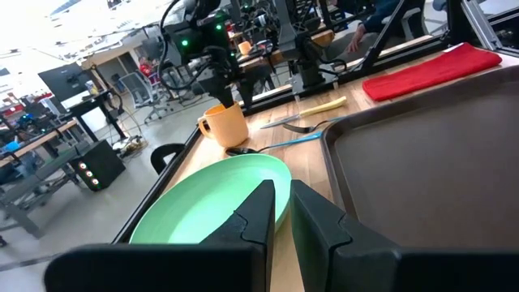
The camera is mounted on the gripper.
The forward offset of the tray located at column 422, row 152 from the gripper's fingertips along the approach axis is 240 mm.
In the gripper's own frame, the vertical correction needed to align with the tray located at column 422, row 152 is 74 mm down.
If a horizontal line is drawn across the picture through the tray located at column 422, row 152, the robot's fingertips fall below it.
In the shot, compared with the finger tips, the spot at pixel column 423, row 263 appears lower.
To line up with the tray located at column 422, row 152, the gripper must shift right.
